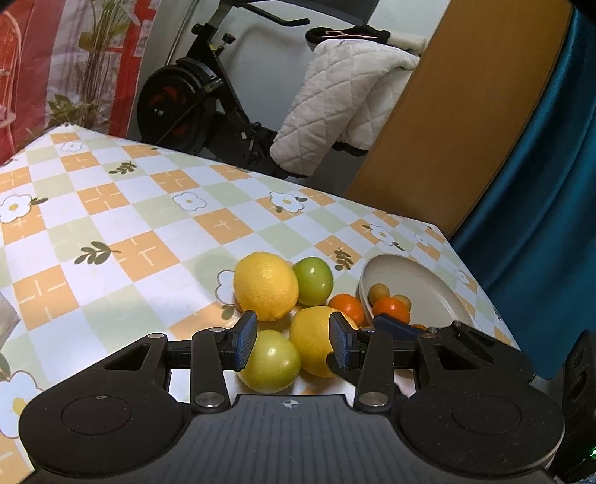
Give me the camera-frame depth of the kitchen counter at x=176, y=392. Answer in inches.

not in this picture

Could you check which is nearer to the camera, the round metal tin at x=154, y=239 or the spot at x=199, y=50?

no round metal tin in this image

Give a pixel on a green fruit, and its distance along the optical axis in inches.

x=270, y=361, 7.0 inches

